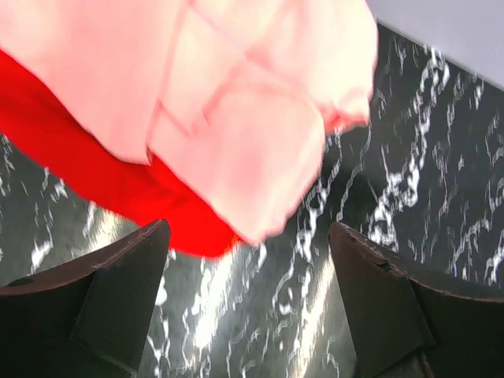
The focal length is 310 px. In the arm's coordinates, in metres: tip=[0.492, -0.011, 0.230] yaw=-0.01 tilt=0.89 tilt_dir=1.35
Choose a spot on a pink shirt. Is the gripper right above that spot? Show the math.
Pink shirt: pixel (237, 103)
Where the gripper would land: (219, 216)
Gap right in the picture: about 0.011 m
Gap up in the picture: about 0.087 m
Picture right, in the arm's axes = (cos(yaw), sin(yaw)) = (cos(-0.01), sin(-0.01)) = (1.000, -0.010)
Picture up, in the arm's axes = (-sin(yaw), cos(yaw)) = (0.010, 1.000)
Move = gap right * picture right + gap up * picture up = 0.011 * (1.000, -0.010) + 0.087 * (0.010, 1.000) = (0.012, 0.087) m
Goal = tip + move = (0.492, -0.011) + (0.012, 0.087) = (0.504, 0.076) m
Distance to move = sqrt(0.012^2 + 0.087^2) = 0.088 m
Lined up (within 0.02 m)? 0.088 >= 0.02, so no
